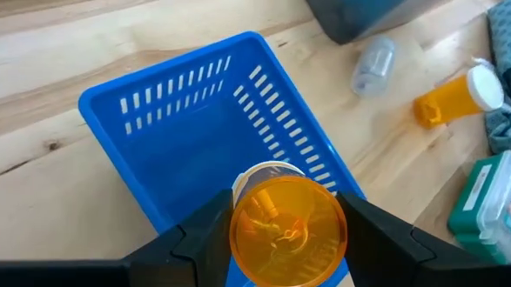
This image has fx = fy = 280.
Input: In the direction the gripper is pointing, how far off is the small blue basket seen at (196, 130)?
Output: 10.2 cm
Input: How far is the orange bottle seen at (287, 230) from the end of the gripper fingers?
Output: 1.8 cm
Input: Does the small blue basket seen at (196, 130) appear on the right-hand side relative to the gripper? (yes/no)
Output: no
